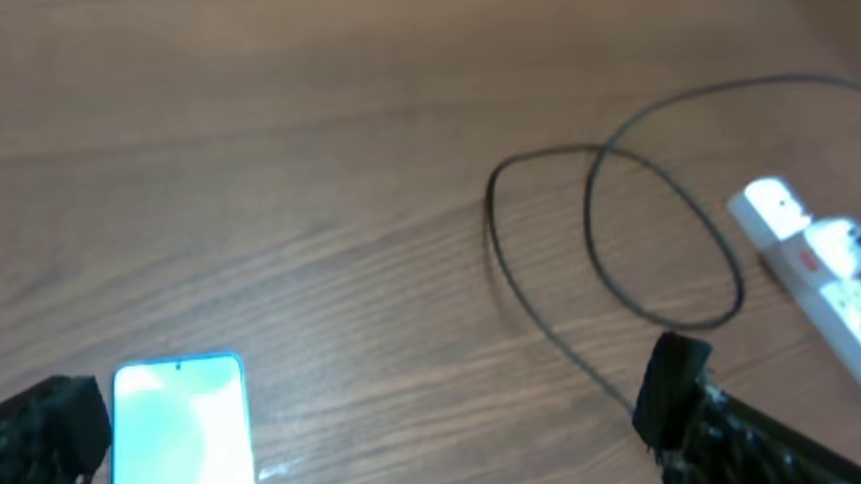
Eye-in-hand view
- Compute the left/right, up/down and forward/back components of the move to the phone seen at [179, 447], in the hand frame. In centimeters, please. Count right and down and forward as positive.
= [-9.7, +18.4, +14.9]
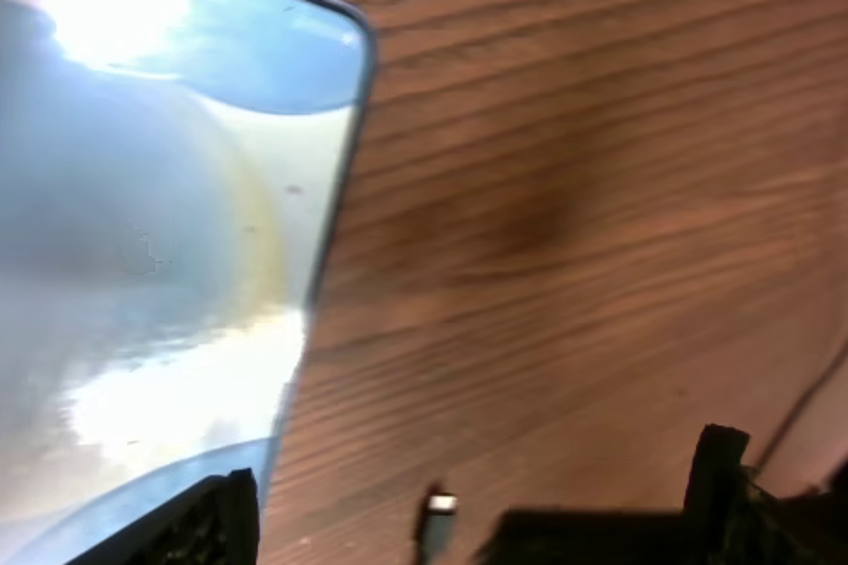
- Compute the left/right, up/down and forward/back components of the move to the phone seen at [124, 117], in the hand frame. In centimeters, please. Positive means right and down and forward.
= [-5.8, -5.7, +3.5]
